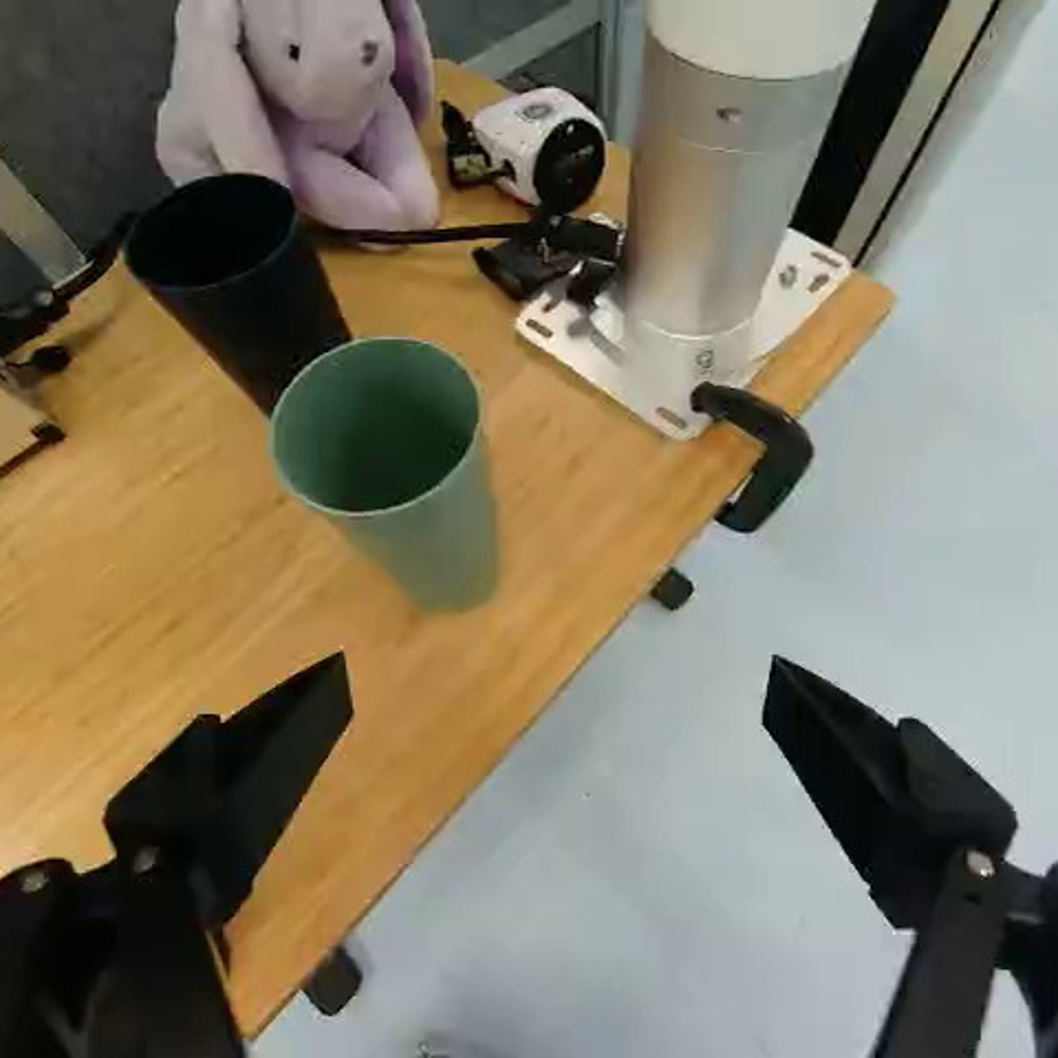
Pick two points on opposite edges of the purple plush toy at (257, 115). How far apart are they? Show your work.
Actual span ≈ 25.5 cm
Edges: (157, 115), (433, 115)
Span in pixels = 433 − 157 = 276 px
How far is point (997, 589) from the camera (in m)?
1.10
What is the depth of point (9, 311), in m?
0.40
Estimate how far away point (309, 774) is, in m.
0.15
